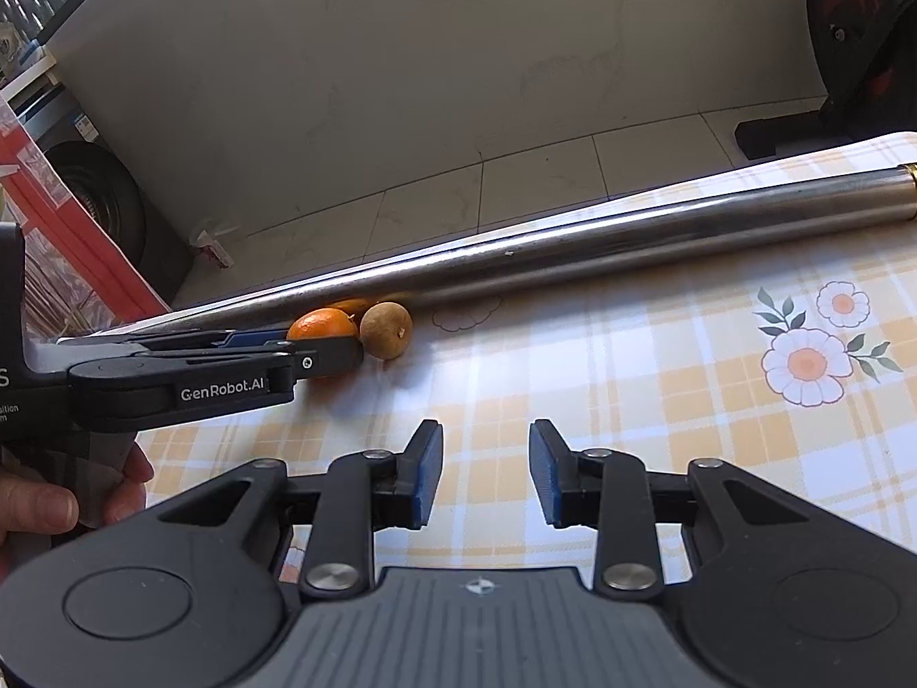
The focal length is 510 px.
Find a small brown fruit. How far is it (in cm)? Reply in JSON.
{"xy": [388, 322], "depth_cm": 25.0}
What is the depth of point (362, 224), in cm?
134.0
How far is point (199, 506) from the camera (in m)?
0.07
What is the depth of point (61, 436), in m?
0.13
